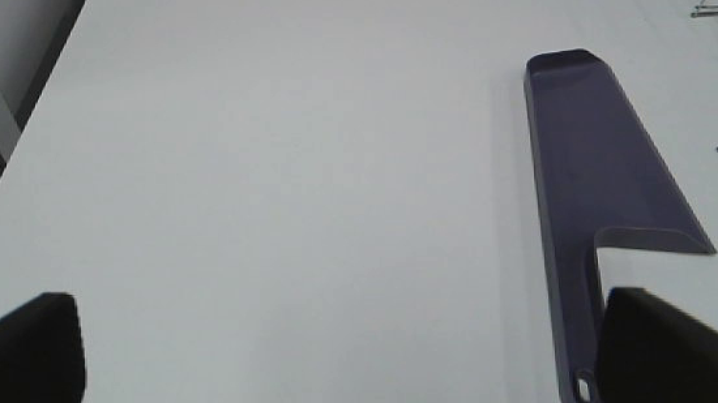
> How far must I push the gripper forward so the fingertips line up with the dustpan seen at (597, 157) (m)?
0.358
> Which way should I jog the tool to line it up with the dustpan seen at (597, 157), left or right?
right
